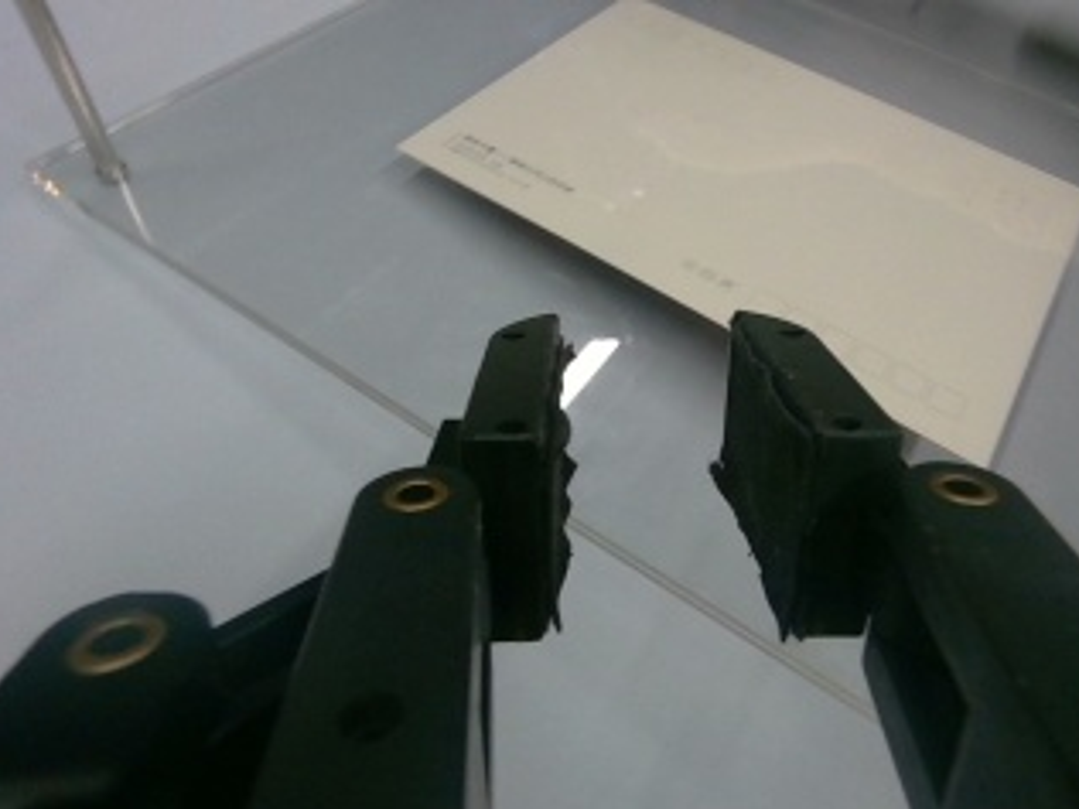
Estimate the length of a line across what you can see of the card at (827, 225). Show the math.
True size ≈ 20.1 cm
Edges: (515, 69), (1040, 332)
Apparent size = sqrt((1040 - 515)^2 + (332 - 69)^2) = 587 px
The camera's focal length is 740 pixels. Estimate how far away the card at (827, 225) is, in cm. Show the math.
Depth = focal length * true size / apparent size = 740 * 20.1 / 587 = 25.3 cm
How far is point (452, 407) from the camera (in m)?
0.18
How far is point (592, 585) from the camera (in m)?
0.17
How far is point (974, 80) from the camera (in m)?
0.33
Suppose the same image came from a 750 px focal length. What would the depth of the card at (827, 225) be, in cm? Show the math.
Depth = focal length * true size / apparent size = 750 * 20.1 / 587 = 25.7 cm
